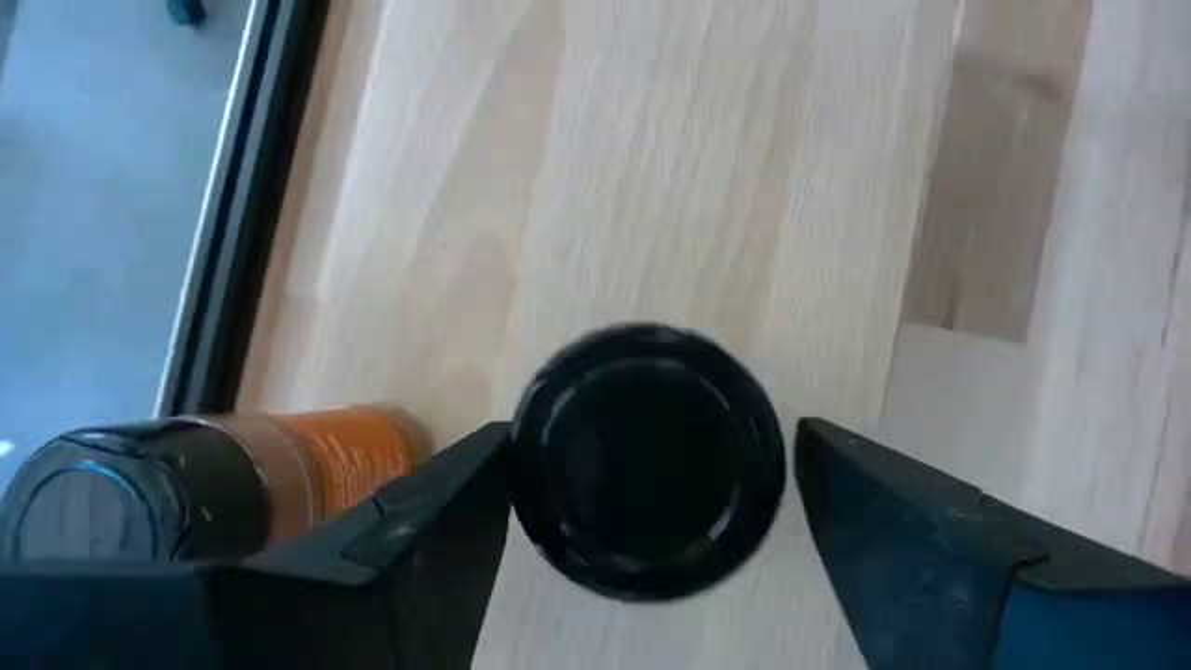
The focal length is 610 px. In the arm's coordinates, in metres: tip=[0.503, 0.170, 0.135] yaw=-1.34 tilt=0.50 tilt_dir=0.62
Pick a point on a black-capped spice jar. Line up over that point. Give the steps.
Black-capped spice jar: at (648, 462)
Spot straight below the gripper: (655, 445)
Error right in the image ≈ 0.001 m
Error up in the image ≈ -0.002 m
Image right, in the arm's axes = (cos(yaw), sin(yaw)) = (cos(-1.34), sin(-1.34)) = (0.229, -0.973)
Image up, in the arm's axes = (-sin(yaw), cos(yaw)) = (0.973, 0.229)
Move = error right * image right + error up * image up = 0.001 * (0.229, -0.973) + (-0.002) * (0.973, 0.229) = (-0.002, -0.001) m
New position = tip + move = (0.503, 0.170) + (-0.002, -0.001) = (0.501, 0.169) m
Distance to move = sqrt((-0.002)^2 + (-0.001)^2) = 0.002 m
Already lined up (within 0.02 m)? 0.002 < 0.02, so yes
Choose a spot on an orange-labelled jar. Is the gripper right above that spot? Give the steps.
Orange-labelled jar: at (187, 486)
Spot straight below the gripper: (655, 445)
Error right in the image ≈ -0.088 m
Error up in the image ≈ -0.008 m
Image right, in the arm's axes = (cos(yaw), sin(yaw)) = (cos(-1.34), sin(-1.34)) = (0.229, -0.973)
Image up, in the arm's axes = (-sin(yaw), cos(yaw)) = (0.973, 0.229)
Move = error right * image right + error up * image up = -0.088 * (0.229, -0.973) + (-0.008) * (0.973, 0.229) = (-0.028, 0.084) m
New position = tip + move = (0.503, 0.170) + (-0.028, 0.084) = (0.475, 0.254) m
Distance to move = sqrt((-0.028)^2 + 0.084^2) = 0.089 m
Lined up (within 0.02 m)? 0.089 >= 0.02, so no
